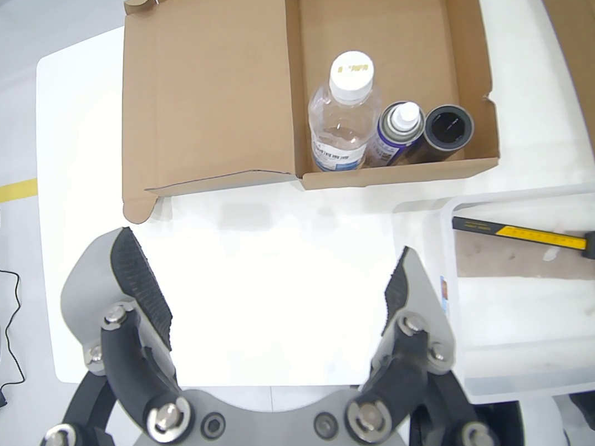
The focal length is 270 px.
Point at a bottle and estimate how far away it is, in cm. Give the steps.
Location: (342, 121)
Edges: (308, 111), (380, 111)
Apparent size = 380 - 308 = 72 px
Real size ≈ 6.3 cm
Depth = focal length × real size / apparent size = 270 × 6.3 / 72 = 23.6 cm
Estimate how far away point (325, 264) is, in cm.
36.3
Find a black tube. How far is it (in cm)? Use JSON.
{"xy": [448, 129], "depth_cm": 28.1}
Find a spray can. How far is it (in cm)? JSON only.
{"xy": [400, 133], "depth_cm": 25.2}
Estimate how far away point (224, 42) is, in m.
0.342
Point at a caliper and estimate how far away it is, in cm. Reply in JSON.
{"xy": [552, 239], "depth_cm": 30.2}
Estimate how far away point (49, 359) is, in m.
1.304
